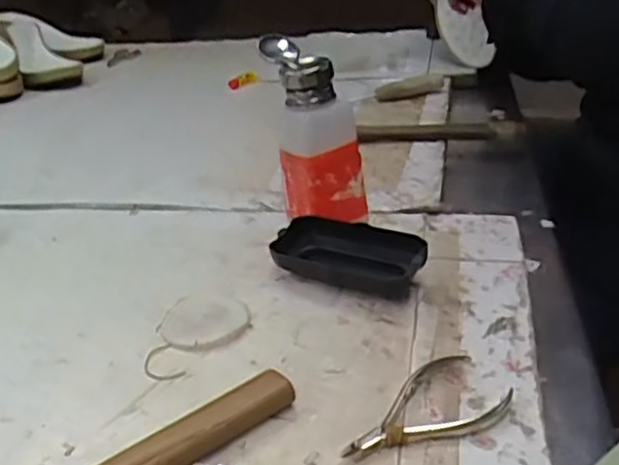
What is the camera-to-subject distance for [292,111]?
502mm

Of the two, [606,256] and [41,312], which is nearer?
[41,312]

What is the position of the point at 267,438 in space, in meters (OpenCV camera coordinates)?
(-0.023, 0.110, 0.351)

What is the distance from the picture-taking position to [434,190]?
1.994 feet

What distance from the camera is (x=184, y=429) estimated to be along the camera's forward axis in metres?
0.34

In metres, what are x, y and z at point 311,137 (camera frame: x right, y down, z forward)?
(0.002, -0.074, 0.508)

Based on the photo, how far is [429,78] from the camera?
2.851 feet

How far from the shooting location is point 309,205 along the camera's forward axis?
20.27 inches

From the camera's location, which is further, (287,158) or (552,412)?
(287,158)

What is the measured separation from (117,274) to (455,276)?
0.842 ft

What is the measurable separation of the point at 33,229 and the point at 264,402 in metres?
0.35

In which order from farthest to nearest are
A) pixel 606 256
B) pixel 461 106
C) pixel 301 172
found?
1. pixel 461 106
2. pixel 606 256
3. pixel 301 172

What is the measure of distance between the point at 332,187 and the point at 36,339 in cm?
24.1

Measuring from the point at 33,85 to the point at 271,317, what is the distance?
2.470 ft

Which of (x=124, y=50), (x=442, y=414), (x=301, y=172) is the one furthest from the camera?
(x=124, y=50)

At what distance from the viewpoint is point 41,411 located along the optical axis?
15.19 inches

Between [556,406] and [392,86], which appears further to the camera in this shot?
[392,86]

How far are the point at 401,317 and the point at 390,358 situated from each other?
0.135 ft

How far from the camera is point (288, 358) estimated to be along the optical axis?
40.9 centimetres

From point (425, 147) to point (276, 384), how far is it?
1.297ft

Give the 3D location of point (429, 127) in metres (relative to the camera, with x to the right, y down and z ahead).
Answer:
(0.129, -0.113, 0.707)

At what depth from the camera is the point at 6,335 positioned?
1.494ft

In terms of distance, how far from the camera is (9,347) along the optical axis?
0.44 m
